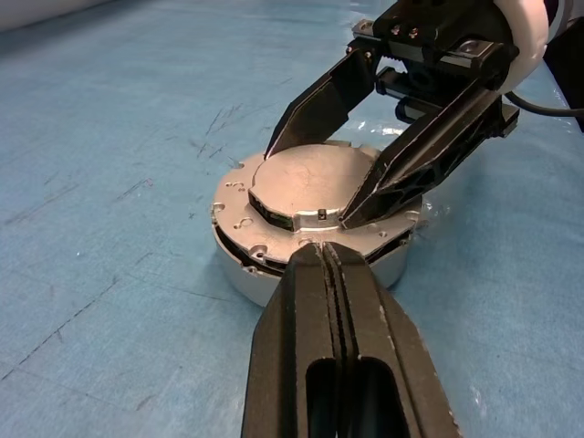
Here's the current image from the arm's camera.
| the motor housing located at column 239, row 277 observed depth | 14.7 cm |
| dist the motor housing located at column 239, row 277 to pixel column 88, row 313 | 7.8 cm |
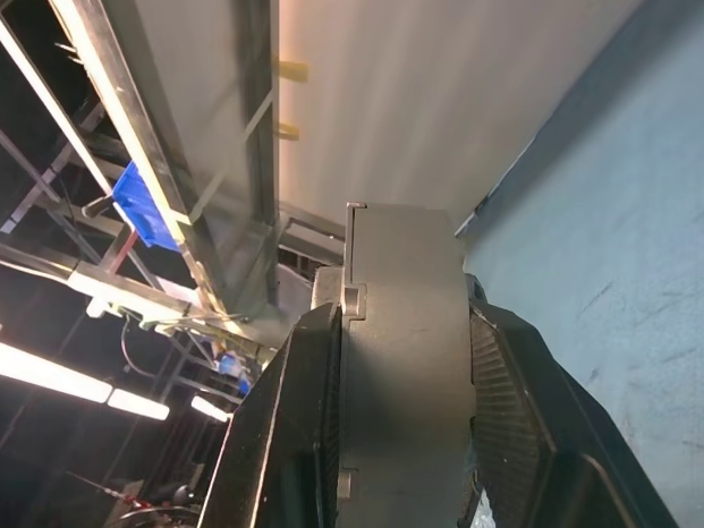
| the motor housing located at column 405, row 367 observed depth | 8.5 cm |
| dist pixel column 471, row 377 to the motor housing located at column 405, row 367 | 1.3 cm |
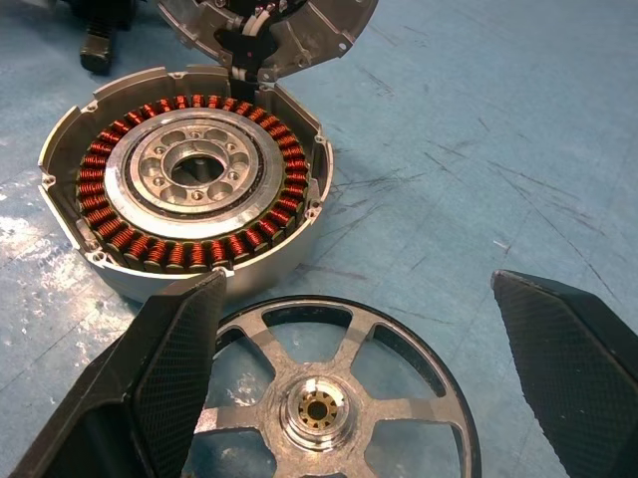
| the rotor located at column 329, row 392 observed depth | 10.2 cm |
| dist pixel column 45, row 19 to the rotor located at column 329, row 392 | 24.1 cm |
